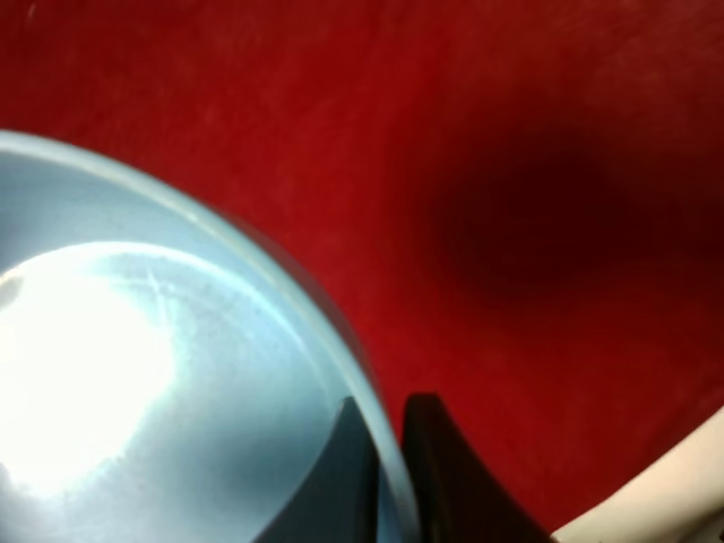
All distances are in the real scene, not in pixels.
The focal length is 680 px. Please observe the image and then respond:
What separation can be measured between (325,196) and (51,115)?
5.32 inches

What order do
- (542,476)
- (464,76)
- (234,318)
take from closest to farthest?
(234,318) < (464,76) < (542,476)

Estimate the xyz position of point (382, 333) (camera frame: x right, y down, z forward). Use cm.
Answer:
(0.7, 2.9, 34.7)

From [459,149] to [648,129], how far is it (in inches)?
3.49

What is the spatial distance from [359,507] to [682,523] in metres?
0.373

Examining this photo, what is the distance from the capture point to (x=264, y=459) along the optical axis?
0.453 feet

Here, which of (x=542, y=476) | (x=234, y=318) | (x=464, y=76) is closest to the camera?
(x=234, y=318)

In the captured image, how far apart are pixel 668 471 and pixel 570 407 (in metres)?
0.074

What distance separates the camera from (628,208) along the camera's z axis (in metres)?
0.333

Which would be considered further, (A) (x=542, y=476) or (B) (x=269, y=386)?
(A) (x=542, y=476)

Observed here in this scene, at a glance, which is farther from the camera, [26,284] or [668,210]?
[668,210]

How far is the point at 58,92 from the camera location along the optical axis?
328 mm

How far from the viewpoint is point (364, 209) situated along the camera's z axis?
33.5 cm

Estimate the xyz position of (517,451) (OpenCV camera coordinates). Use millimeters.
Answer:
(78, 92, 359)

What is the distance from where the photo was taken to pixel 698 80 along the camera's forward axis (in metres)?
0.321

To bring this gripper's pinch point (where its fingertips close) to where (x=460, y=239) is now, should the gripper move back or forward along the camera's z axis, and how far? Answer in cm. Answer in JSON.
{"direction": "forward", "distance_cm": 21.3}

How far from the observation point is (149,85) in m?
0.326

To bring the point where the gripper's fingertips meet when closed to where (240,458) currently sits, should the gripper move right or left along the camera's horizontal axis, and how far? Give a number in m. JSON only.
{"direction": "left", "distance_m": 0.029}

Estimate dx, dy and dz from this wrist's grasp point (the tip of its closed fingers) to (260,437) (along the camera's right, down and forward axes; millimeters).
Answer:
(-25, 2, 13)

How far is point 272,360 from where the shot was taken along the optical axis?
13.3 cm

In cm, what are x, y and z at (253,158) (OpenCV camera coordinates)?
(-5.5, -5.6, 33.1)

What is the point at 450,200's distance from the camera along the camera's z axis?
0.334m

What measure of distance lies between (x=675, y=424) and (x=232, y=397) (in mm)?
291

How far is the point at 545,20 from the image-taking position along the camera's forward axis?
12.51 inches

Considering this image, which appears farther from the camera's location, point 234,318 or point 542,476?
point 542,476

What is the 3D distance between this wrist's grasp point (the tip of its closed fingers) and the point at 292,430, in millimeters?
23

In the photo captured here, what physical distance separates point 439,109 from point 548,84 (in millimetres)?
51
